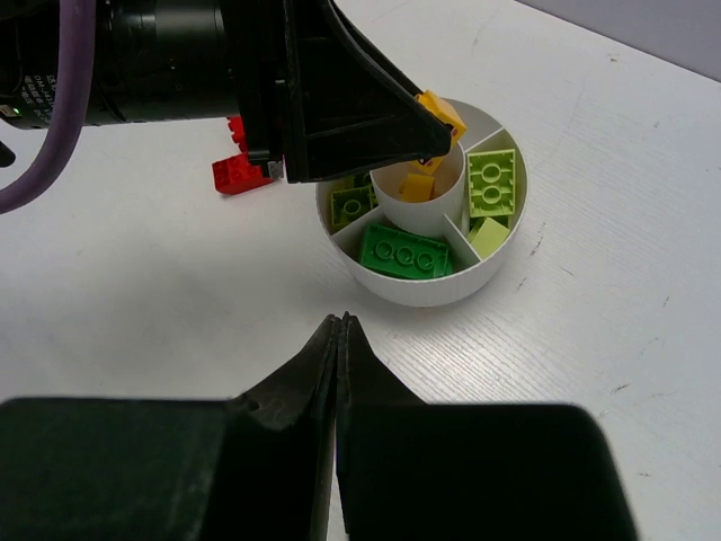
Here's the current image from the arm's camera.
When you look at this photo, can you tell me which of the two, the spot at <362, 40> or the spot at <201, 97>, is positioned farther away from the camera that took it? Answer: spot at <362, 40>
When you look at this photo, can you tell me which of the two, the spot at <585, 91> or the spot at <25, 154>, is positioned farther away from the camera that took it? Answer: spot at <25, 154>
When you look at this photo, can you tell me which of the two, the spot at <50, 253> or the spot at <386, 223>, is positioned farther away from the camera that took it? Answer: spot at <50, 253>
